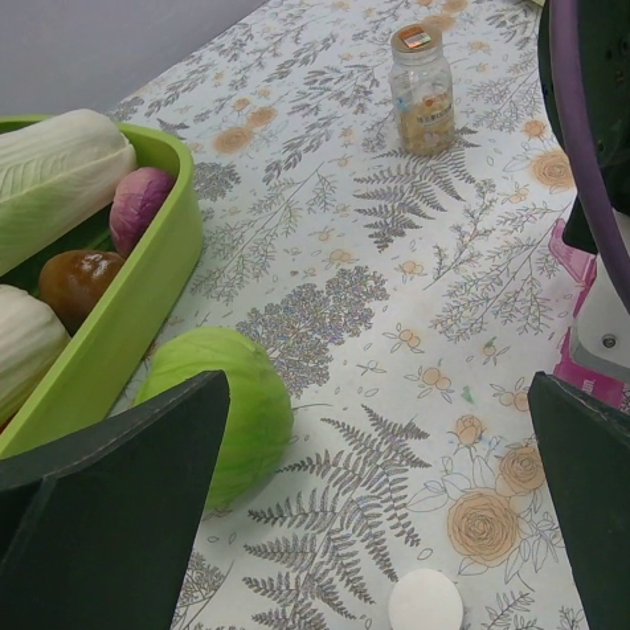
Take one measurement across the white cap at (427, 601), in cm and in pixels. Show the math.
True size ~ 3.9 cm
Edges: (388, 601), (462, 601)
Size in pixels = 462 - 388 = 74 px
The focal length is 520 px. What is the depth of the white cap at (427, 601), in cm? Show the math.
Distance = focal length * true size / size in pixels = 520 * 3.9 / 74 = 27.4 cm
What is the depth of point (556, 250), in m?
0.381
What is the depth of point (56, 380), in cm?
29.2
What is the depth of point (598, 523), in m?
0.103
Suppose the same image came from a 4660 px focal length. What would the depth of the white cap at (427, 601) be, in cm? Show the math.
Distance = focal length * true size / size in pixels = 4660 * 3.9 / 74 = 245.6 cm
